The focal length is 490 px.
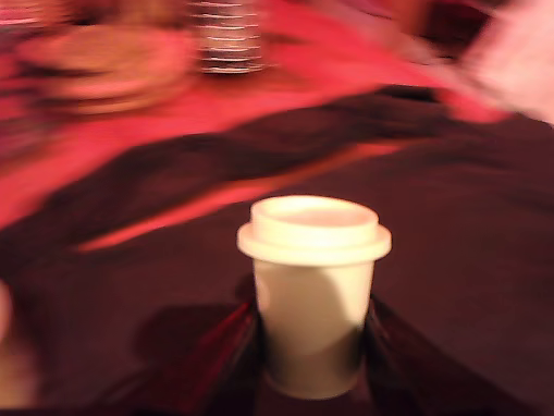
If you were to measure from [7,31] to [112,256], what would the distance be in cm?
21.9

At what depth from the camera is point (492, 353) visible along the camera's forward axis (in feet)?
0.95

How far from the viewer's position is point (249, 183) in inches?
17.07

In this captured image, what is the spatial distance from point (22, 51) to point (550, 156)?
466mm

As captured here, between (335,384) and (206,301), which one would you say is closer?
(335,384)

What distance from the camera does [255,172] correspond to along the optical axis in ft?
1.41

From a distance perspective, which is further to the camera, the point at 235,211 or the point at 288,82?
the point at 288,82

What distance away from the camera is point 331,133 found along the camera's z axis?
43.1 cm

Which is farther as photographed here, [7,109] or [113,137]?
[113,137]

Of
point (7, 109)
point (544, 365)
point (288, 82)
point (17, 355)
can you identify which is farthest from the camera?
point (288, 82)

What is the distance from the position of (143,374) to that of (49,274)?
0.10 metres

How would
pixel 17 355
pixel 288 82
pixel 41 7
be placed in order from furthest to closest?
pixel 41 7 → pixel 288 82 → pixel 17 355

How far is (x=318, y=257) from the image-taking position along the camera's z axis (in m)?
0.10

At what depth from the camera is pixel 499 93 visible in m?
0.64

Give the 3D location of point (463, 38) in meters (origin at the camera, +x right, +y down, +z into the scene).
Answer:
(0.829, -0.755, 2.168)

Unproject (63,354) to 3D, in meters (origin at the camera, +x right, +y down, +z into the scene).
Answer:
(-0.131, 0.090, 0.308)

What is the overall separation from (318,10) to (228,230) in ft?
1.59

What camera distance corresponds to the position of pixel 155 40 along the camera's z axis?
59.0cm

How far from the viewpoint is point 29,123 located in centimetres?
47.2

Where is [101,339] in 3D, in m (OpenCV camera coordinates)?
(-0.110, 0.083, 0.316)

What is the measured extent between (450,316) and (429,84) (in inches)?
12.65

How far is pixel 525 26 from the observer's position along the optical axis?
23.78 inches

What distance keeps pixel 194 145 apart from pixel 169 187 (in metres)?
0.04
